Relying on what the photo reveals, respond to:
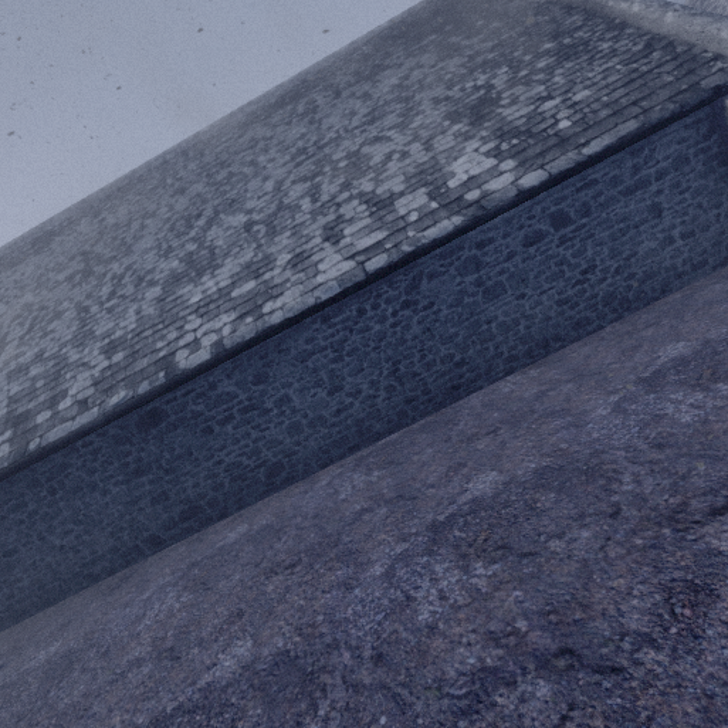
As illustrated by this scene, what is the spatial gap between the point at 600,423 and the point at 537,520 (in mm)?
1733

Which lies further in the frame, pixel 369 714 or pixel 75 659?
pixel 75 659

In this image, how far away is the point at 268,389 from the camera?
855 cm

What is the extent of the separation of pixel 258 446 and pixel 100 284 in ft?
19.8

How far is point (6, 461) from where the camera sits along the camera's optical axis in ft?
28.6

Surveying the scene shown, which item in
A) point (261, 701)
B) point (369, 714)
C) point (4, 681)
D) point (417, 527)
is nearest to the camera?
point (369, 714)

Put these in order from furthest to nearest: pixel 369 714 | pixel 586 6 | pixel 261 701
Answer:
pixel 586 6, pixel 261 701, pixel 369 714

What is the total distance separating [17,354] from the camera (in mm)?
10641

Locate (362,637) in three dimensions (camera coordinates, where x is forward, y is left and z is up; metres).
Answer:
(4.11, 0.01, -2.46)

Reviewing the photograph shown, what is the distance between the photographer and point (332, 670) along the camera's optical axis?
393 centimetres

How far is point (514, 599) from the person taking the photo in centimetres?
366

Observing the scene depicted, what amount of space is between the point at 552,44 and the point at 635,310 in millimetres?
6149

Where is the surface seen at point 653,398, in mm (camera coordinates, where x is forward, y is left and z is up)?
(5361, -3428, -400)

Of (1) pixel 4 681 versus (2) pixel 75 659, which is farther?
(1) pixel 4 681

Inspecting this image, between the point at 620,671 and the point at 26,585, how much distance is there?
35.8ft

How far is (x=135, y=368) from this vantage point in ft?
29.1

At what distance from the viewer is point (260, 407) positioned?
8619 mm

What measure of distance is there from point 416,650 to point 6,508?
915 cm

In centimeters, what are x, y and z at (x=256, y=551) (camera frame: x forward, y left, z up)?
(691, 163, -283)

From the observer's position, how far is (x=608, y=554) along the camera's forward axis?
3.61m

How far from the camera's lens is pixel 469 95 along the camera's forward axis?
9.81 meters

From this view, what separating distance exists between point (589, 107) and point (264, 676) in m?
10.0

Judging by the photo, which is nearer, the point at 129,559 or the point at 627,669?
the point at 627,669
